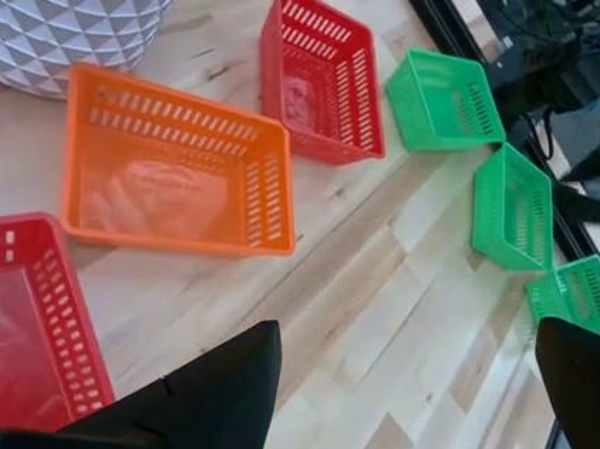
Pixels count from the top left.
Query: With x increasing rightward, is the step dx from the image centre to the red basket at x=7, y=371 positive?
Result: no
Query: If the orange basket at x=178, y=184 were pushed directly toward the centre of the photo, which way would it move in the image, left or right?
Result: right
